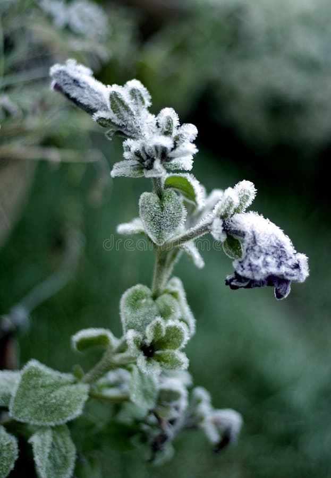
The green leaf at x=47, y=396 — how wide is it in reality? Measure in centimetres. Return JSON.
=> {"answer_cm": 2.8}
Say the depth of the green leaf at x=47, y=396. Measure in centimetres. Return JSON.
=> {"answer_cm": 25.7}
